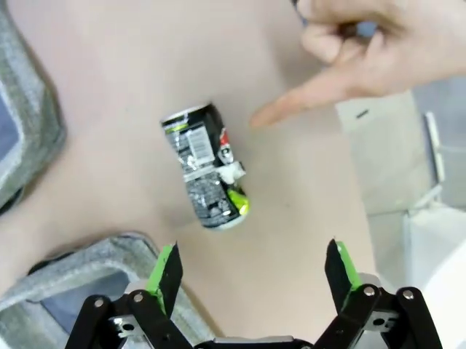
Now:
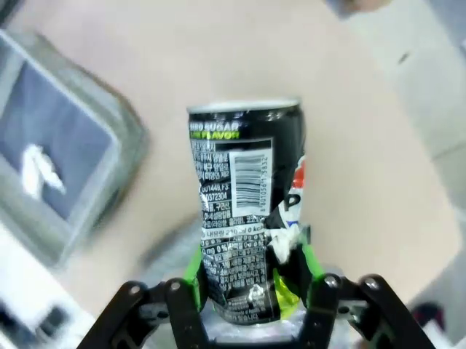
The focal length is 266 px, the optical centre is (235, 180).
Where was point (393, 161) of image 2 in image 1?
[327, 228]
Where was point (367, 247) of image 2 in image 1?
[279, 308]
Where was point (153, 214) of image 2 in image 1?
[54, 224]
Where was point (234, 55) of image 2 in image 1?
[184, 70]
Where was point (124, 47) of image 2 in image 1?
[72, 27]
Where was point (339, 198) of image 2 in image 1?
[259, 256]
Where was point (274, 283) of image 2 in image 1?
moved
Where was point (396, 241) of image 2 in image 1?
[311, 307]
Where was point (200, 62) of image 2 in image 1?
[144, 67]
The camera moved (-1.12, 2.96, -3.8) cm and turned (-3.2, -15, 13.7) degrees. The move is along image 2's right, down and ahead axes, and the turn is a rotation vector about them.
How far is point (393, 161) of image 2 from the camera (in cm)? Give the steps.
In image 1: (327, 228)
Lens distortion: too large to triangulate
Depth by eye ≈ 30.9 cm
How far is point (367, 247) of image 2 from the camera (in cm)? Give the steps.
In image 1: (279, 308)
Lens distortion: too large to triangulate
Depth by eye ≈ 33.6 cm
